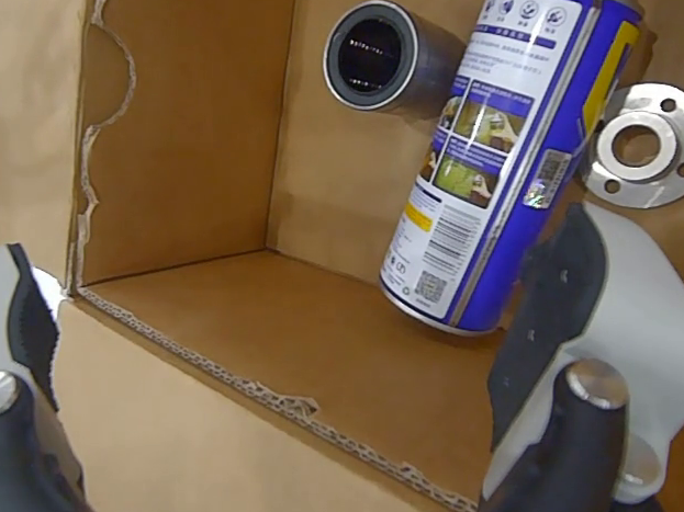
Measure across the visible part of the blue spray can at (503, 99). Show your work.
Actual size ≈ 6.2 cm
Edge pixels: (456, 77), (588, 139)
Size in the image = √((588 − 456)² + (139 − 77)²) = 146 px
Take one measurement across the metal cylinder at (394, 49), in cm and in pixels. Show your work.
Actual size ≈ 4.7 cm
Edge pixels: (373, 110), (408, 10)
Size in the image = √((408 − 373)² + (110 − 10)²) = 106 px
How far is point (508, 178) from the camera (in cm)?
22.0
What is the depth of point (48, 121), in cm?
27.1
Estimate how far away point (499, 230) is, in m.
0.23
